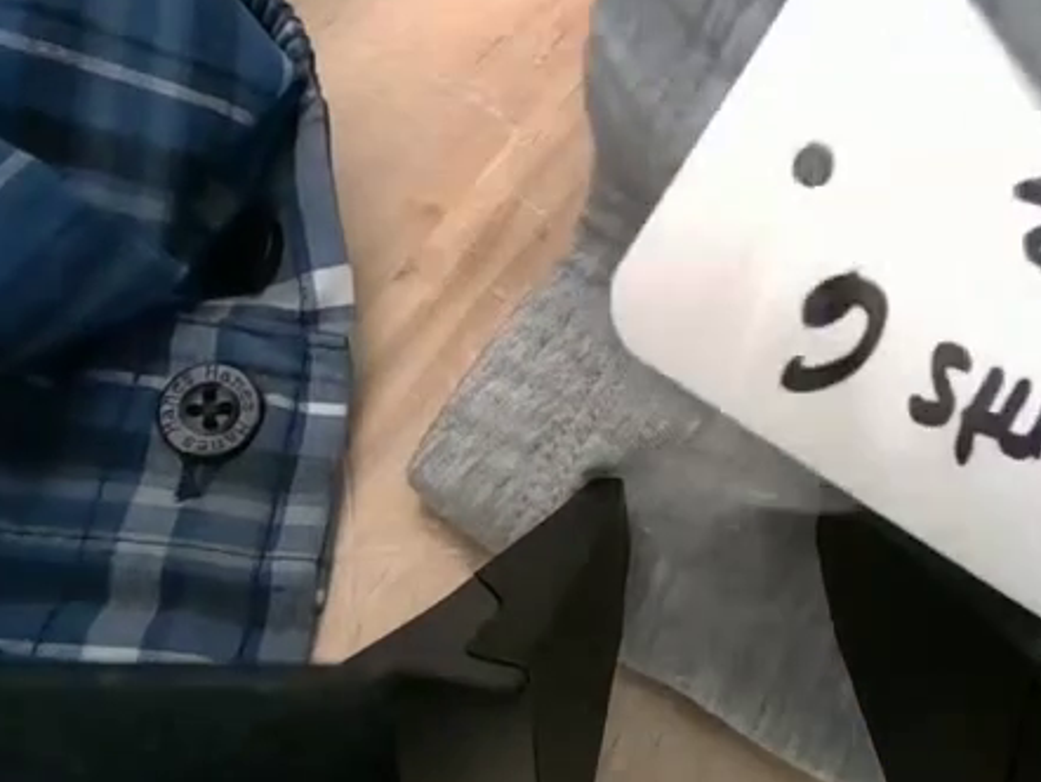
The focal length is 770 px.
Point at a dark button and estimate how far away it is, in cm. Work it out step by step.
Location: (210, 408)
Endpoints: (210, 366), (210, 458)
Apparent size = 458 - 366 = 92 px
Physical size ≈ 1.3 cm
Distance = focal length * physical size / apparent size = 770 * 1.3 / 92 = 10.9 cm
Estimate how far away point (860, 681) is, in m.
0.089
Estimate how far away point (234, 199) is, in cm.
11.5
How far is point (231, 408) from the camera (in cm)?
10.5
